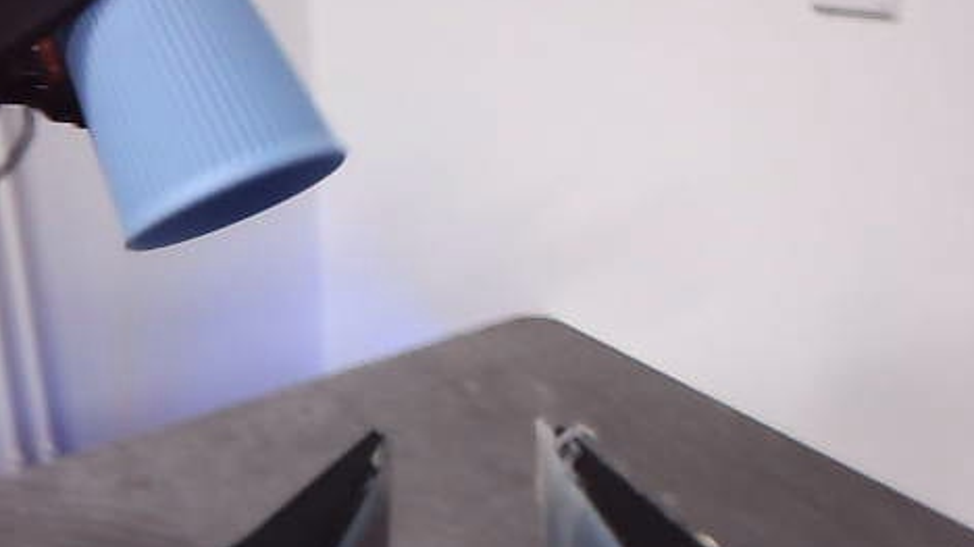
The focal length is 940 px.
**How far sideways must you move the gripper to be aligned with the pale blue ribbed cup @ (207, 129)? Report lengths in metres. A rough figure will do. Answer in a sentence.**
Lining my fingers up with the pale blue ribbed cup @ (207, 129) takes a sideways move of 0.08 metres left.

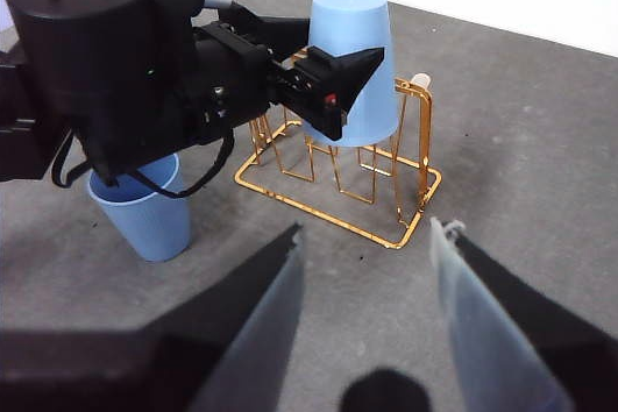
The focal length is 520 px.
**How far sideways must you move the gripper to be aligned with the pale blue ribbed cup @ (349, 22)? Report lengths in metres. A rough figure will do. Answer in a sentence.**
Lining my fingers up with the pale blue ribbed cup @ (349, 22) takes a sideways move of 0.02 metres left.

